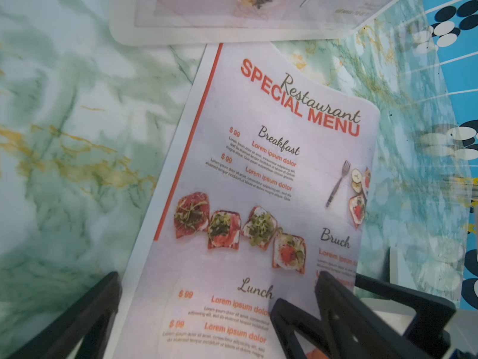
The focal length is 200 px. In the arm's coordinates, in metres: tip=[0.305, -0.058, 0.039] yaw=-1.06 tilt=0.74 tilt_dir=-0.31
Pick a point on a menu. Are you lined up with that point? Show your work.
Menu: at (255, 217)
Going straight down, the gripper lands at: (187, 259)
Error right in the picture ≈ 0.051 m
Error up in the picture ≈ 0.018 m
Picture right, in the arm's axes = (cos(yaw), sin(yaw)) = (cos(-1.06), sin(-1.06)) = (0.489, -0.872)
Picture up, in the arm's axes = (-sin(yaw), cos(yaw)) = (0.872, 0.489)
Move = error right × picture right + error up × picture up = 0.051 × (0.489, -0.872) + 0.018 × (0.872, 0.489) = (0.041, -0.036) m
Goal = tip + move = (0.305, -0.058) + (0.041, -0.036) = (0.346, -0.094) m
Length of the move = √(0.041² + (-0.036)²) = 0.055 m
Lined up (within 0.02 m)? 0.055 ≥ 0.02, so no
